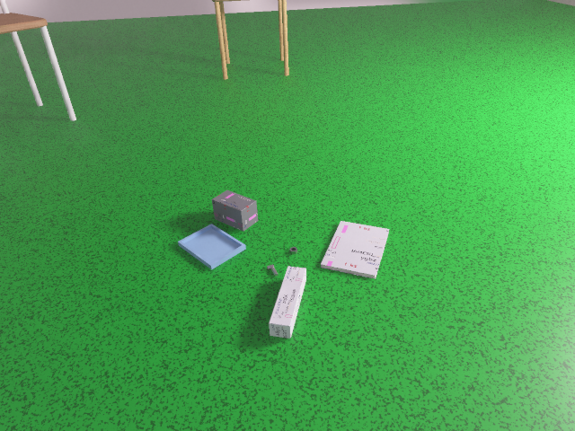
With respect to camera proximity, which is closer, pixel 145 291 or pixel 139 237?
pixel 145 291

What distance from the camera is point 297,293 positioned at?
3.198 ft

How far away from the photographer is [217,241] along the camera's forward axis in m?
1.215

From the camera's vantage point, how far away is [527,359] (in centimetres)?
85.0

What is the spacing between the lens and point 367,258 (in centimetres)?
111.5

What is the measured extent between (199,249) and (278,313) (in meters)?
0.367

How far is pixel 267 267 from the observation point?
1105 mm

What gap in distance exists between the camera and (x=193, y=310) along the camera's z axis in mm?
996

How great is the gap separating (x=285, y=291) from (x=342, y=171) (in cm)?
68.8

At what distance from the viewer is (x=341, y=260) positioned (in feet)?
3.639

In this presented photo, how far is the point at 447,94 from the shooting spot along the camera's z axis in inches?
87.33

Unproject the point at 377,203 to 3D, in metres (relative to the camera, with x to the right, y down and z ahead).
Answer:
(0.290, -0.039, 1.358)

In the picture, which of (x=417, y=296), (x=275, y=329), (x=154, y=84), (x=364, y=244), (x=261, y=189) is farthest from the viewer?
(x=154, y=84)

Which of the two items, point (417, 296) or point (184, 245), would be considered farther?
point (184, 245)

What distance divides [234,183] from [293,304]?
0.669 metres

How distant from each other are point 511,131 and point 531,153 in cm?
22.0

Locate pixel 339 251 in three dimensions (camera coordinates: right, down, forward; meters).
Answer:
(0.139, 0.098, 1.141)

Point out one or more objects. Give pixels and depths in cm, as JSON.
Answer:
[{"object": "book", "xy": [356, 250], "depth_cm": 114.4}, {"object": "box", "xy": [234, 210], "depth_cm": 123.0}, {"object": "tray", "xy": [211, 246], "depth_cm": 119.5}]
